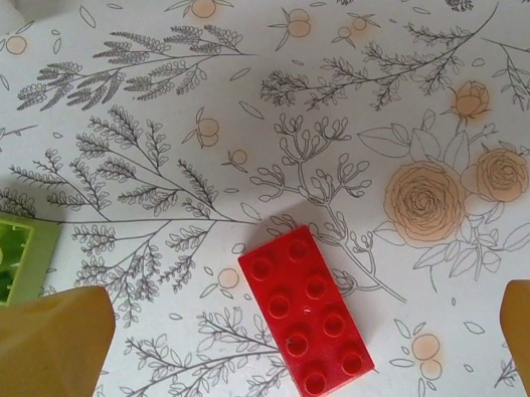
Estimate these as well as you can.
If the red brick at 306,312 stays put and the green brick at 4,256 is nudged so they separate, which way is the green brick at 4,256 nudged, right or left, as the camera sees it?
Left.
Is it wrong to say the red brick at 306,312 isn't to the left of the green brick at 4,256?
No.
